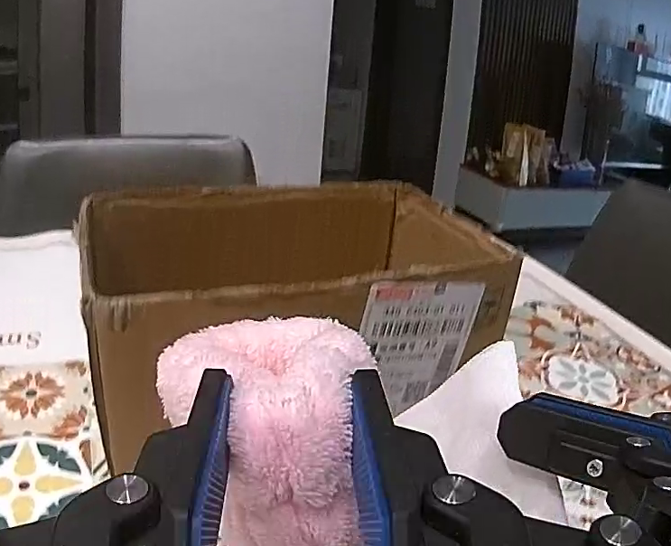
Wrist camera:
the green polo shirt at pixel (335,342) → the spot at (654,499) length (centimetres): No green polo shirt visible.
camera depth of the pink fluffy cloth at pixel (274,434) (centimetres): 11
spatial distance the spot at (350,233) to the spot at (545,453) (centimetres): 28
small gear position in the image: No small gear in view.
